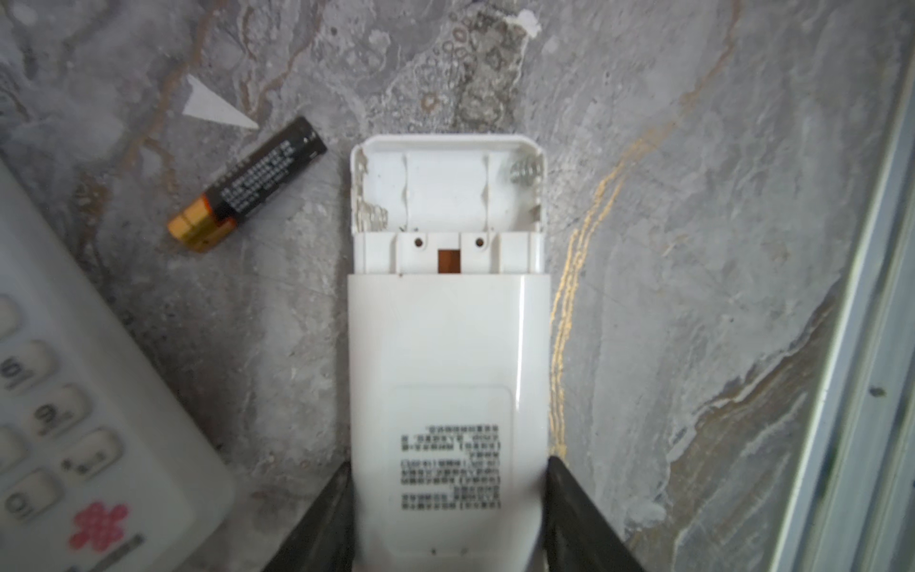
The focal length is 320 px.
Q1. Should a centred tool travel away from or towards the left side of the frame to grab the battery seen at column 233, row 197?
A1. towards

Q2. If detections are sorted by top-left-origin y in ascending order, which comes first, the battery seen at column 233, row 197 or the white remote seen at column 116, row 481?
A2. the battery

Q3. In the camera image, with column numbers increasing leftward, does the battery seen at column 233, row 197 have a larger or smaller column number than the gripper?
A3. larger

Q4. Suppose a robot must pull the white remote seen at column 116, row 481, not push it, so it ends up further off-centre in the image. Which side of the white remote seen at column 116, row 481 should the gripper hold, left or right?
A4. left

